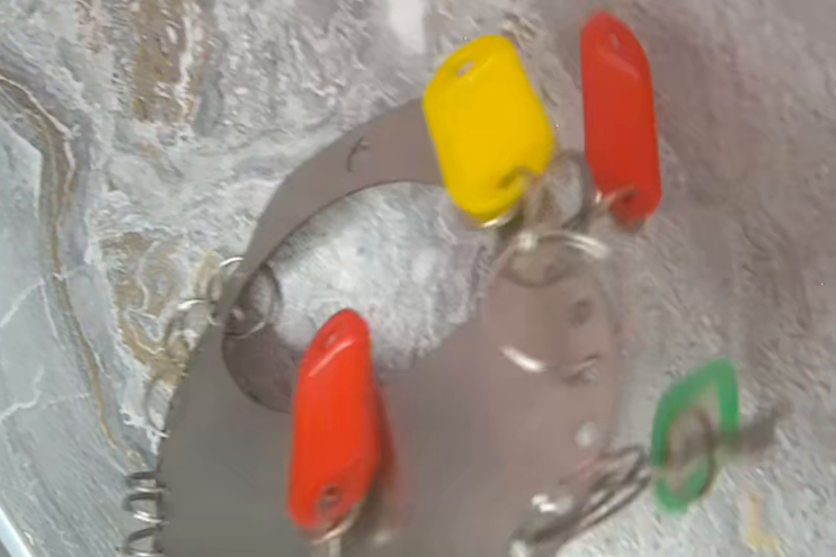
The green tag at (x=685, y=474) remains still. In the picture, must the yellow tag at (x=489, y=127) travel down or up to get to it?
down
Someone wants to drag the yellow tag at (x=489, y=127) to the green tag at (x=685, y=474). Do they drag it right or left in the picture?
right
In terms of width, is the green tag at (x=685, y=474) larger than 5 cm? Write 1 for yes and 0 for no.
0
